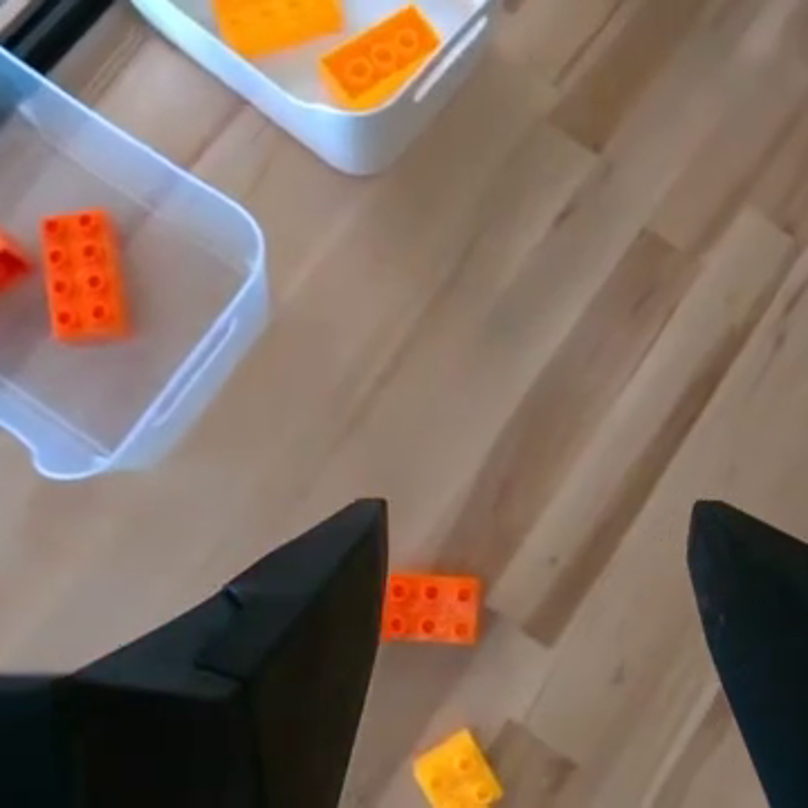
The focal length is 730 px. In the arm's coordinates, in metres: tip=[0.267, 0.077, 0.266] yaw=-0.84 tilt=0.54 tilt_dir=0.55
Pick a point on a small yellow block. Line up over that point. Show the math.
Small yellow block: pixel (447, 775)
Where the gripper would land: (453, 543)
Error right in the image ≈ -0.003 m
Error up in the image ≈ -0.113 m
Image right, in the arm's axes = (cos(yaw), sin(yaw)) = (cos(-0.84), sin(-0.84)) = (0.667, -0.745)
Image up, in the arm's axes = (-sin(yaw), cos(yaw)) = (0.745, 0.667)
Move = error right × image right + error up × image up = -0.003 × (0.667, -0.745) + (-0.113) × (0.745, 0.667) = (-0.086, -0.073) m
New position = tip + move = (0.267, 0.077) + (-0.086, -0.073) = (0.181, 0.004) m
Length of the move = √((-0.086)² + (-0.073)²) = 0.113 m
Lined up already (within 0.02 m)? 0.113 ≥ 0.02, so no
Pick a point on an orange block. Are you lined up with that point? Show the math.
Orange block: pixel (79, 243)
Where the gripper would land: (453, 543)
Error right in the image ≈ -0.187 m
Error up in the image ≈ 0.146 m
Image right, in the arm's axes = (cos(yaw), sin(yaw)) = (cos(-0.84), sin(-0.84)) = (0.667, -0.745)
Image up, in the arm's axes = (-sin(yaw), cos(yaw)) = (0.745, 0.667)
Move = error right × image right + error up × image up = -0.187 × (0.667, -0.745) + 0.146 × (0.745, 0.667) = (-0.016, 0.237) m
New position = tip + move = (0.267, 0.077) + (-0.016, 0.237) = (0.251, 0.314) m
Length of the move = √((-0.016)² + 0.237²) = 0.238 m
Lined up (within 0.02 m)? 0.238 ≥ 0.02, so no
